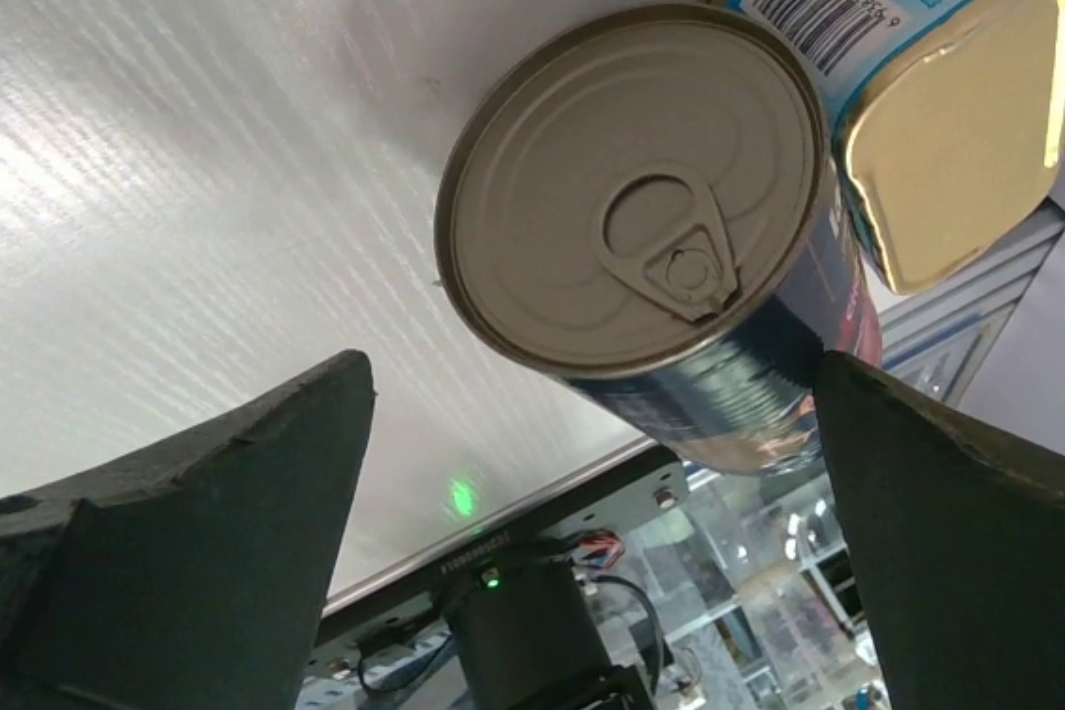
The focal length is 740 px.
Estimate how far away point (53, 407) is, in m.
0.165
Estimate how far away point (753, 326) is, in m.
0.119
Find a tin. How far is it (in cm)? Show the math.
Position in the image: (647, 242)
Edge pixels: (585, 394), (785, 44)
Apparent span = sqrt((785 - 585)^2 + (394 - 44)^2) = 403 px
Real span ≈ 7.1 cm
Distance from the camera = focal length * real span / apparent span = 740 * 7.1 / 403 = 13.0 cm
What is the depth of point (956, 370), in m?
0.471
